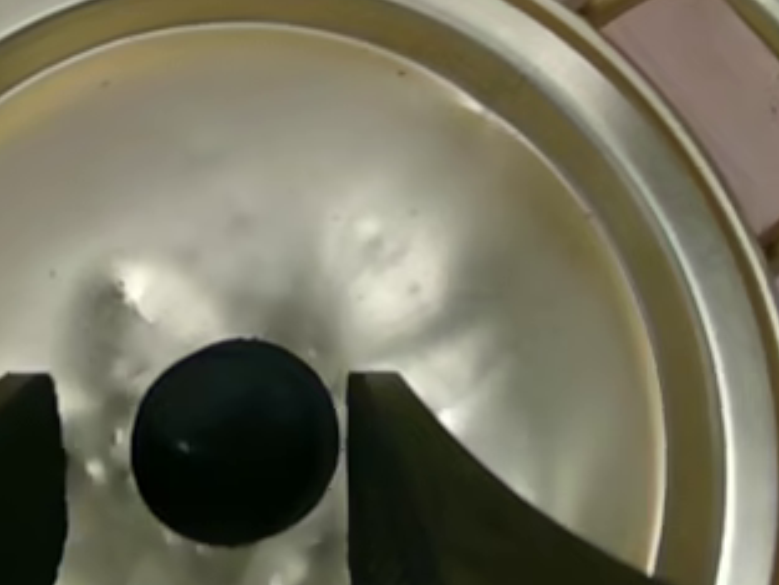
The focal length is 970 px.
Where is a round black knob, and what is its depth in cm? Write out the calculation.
Pixel: (235, 429)
Opposite edges: (133, 441), (337, 441)
Apparent span = 337 - 133 = 204 px
True span ≈ 2.5 cm
Depth = focal length * true span / apparent span = 970 * 2.5 / 204 = 11.9 cm
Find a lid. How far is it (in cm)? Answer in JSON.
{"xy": [165, 133], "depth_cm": 16.2}
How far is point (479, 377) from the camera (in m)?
0.152
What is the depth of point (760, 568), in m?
0.143
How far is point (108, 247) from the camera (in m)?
0.158
